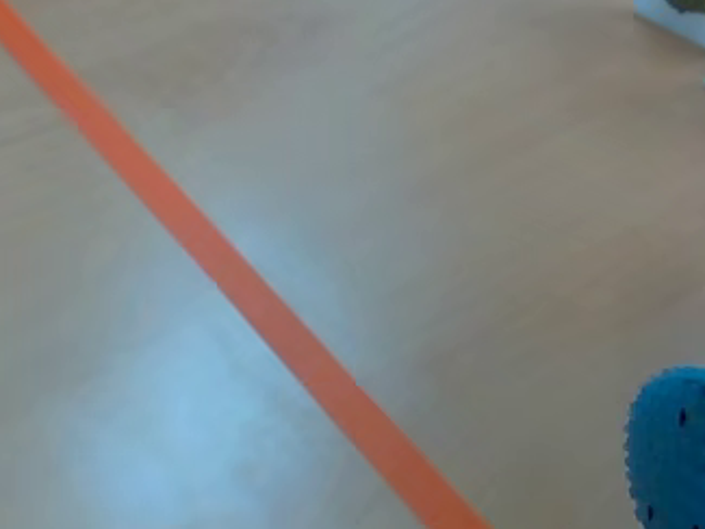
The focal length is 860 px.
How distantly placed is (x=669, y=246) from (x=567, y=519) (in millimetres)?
160

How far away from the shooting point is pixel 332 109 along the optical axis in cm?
45.2

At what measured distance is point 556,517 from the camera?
326mm

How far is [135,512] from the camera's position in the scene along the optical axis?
29.6 cm

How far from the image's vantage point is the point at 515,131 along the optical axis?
0.463m

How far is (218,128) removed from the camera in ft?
1.410

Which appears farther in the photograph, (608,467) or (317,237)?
(317,237)

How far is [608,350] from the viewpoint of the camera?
15.05 inches

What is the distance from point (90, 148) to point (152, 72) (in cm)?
6.4

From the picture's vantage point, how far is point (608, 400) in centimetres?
36.6

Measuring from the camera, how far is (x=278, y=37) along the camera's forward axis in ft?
1.580

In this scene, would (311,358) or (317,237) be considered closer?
(311,358)

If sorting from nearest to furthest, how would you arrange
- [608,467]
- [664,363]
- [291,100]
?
[608,467]
[664,363]
[291,100]

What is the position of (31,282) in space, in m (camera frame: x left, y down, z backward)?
(0.137, 0.007, -0.352)

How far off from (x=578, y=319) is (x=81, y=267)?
0.218 metres

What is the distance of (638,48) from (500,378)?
25.4 centimetres

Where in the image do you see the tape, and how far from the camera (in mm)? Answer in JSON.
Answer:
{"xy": [285, 352], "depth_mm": 352}

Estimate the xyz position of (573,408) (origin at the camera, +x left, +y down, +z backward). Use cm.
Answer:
(-8.9, 5.9, -36.0)
